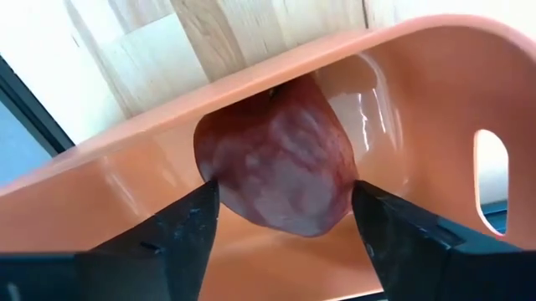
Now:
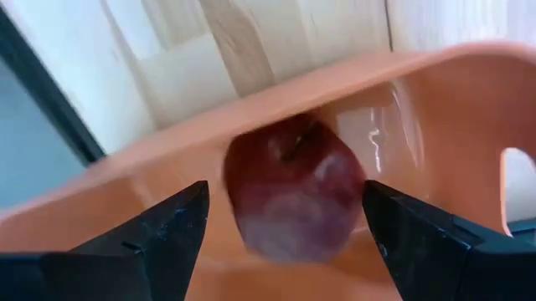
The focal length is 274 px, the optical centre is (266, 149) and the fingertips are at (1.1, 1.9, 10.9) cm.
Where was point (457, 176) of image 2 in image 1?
[434, 160]
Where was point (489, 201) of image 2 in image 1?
[464, 188]
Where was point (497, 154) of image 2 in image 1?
[471, 137]
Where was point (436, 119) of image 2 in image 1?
[413, 100]
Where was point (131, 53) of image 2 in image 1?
[93, 37]
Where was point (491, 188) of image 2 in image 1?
[465, 173]
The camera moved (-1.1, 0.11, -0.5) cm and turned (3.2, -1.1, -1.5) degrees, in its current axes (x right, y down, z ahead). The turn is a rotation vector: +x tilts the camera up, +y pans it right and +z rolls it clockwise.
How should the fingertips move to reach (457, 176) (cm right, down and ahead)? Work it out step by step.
Same point in image 1: (434, 160)
Lens distortion: small, but the point shifts too little to triangulate reliably
Depth by eye ~ 13.5 cm
Right of the camera ~ 9.6 cm
Down from the camera ~ 1.3 cm
From the fingertips = (right, down, depth) - fingertips = (9.6, 1.3, 13.5) - (1.1, 1.9, 10.9) = (8.5, -0.6, 2.6) cm
Would closing now pinch that exact spot? no
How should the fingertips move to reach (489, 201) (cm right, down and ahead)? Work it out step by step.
Same point in image 1: (464, 188)
Lens distortion: small
Corrected for the turn = (464, 188) rotated by (-3.2, 1.1, 1.5) degrees = (473, 210)
Disparity in x = 473 - 489 = -16 px
Pixels from centre = 473 - 266 = 207 px
Depth = (focal length * move right - pixels from centre * move ahead) / disparity = (274 * (-1.1) - 207 * (-0.5)) / (-16) = (-301.4 - (-103.5)) / (-16) = -197.9 / (-16) = 12.4 cm
Right of the camera ~ 10.3 cm
Down from the camera ~ 2.4 cm
From the fingertips = (right, down, depth) - fingertips = (10.3, 2.4, 12.4) - (1.1, 1.9, 10.9) = (9.2, 0.5, 1.5) cm
Would closing now pinch that exact spot? no
